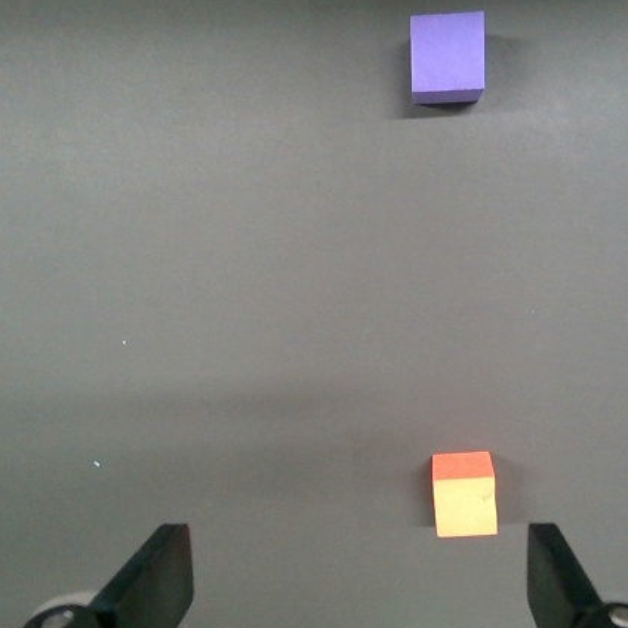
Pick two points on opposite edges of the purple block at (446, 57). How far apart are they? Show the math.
Physical size ≈ 5.9 cm
Opposite edges: (412, 57), (483, 57)
Size in pixels = 483 - 412 = 71 px
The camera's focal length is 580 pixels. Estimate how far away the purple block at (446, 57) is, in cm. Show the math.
Depth = focal length * physical size / size in pixels = 580 * 5.9 / 71 = 48.2 cm
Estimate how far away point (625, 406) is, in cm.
59.2
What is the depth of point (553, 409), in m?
0.598
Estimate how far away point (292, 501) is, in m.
0.644
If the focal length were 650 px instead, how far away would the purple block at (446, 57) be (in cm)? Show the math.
Depth = focal length * physical size / size in pixels = 650 * 5.9 / 71 = 54.0 cm
